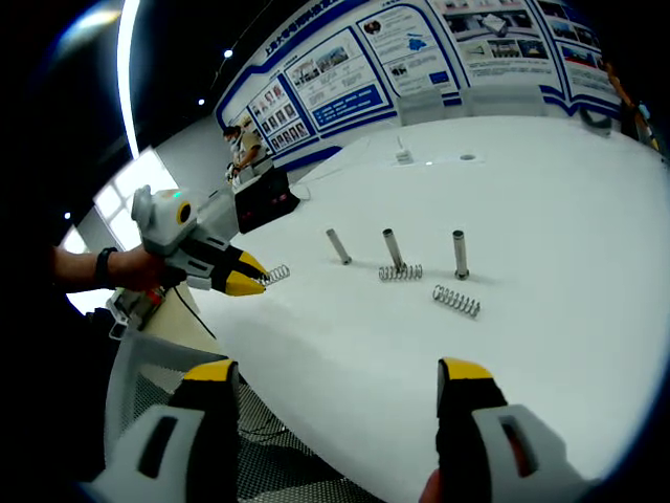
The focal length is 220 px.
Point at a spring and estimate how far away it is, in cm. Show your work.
Position in the image: (389, 272)
Endpoints: (379, 274), (422, 271)
Apparent size = √((422 − 379)² + (274 − 271)²) = 43 px
Real size ≈ 5.4 cm
Distance = focal length × real size / apparent size = 220 × 5.4 / 43 = 27.6 cm
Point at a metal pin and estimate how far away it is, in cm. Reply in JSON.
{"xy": [331, 233], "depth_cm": 29.6}
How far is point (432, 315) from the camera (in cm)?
20.1
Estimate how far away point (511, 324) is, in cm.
14.9
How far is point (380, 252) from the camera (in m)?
0.311
